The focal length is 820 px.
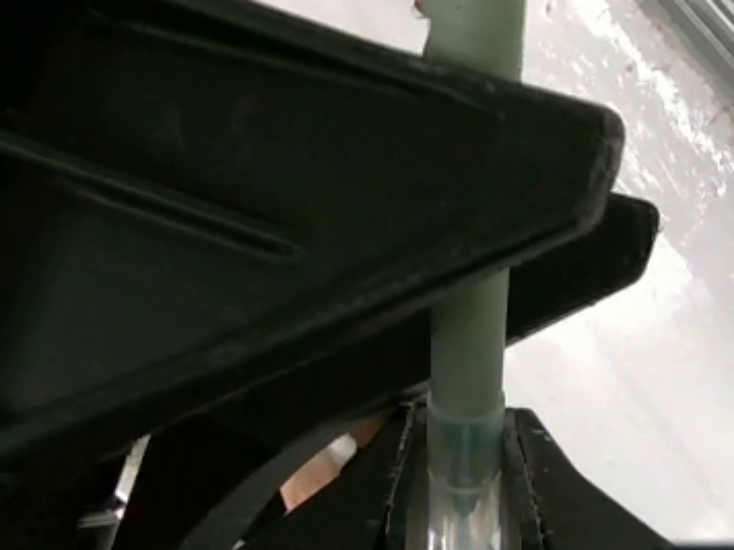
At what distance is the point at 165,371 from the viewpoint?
0.309ft

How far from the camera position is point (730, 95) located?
0.305 m

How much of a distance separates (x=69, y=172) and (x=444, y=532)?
80 millimetres

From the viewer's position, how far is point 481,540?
0.439 ft

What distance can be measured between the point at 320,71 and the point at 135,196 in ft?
0.089

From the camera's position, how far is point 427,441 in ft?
0.421

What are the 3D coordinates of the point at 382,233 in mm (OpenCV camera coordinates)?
(2, -5, 92)

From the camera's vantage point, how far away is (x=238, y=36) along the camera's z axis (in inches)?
3.89

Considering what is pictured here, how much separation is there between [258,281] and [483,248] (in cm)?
2.7

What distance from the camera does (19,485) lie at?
3.94 inches

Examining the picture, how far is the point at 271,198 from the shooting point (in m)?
0.098

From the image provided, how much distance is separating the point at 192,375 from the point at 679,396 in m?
0.402

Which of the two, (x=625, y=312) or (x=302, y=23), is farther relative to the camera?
(x=625, y=312)

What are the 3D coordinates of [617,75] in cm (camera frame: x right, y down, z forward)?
(11.2, -9.0, 35.7)

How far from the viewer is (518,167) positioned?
8.7 cm

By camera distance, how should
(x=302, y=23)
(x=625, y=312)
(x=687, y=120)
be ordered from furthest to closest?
(x=625, y=312) → (x=687, y=120) → (x=302, y=23)

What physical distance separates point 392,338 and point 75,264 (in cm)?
4.9

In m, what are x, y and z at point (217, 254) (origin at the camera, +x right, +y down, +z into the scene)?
(-0.017, -0.002, 0.099)

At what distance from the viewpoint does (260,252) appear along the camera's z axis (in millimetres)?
97

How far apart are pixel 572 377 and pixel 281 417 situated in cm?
44.5

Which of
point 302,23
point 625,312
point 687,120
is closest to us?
point 302,23

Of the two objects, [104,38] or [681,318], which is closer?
[104,38]

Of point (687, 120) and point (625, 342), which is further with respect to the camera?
point (625, 342)
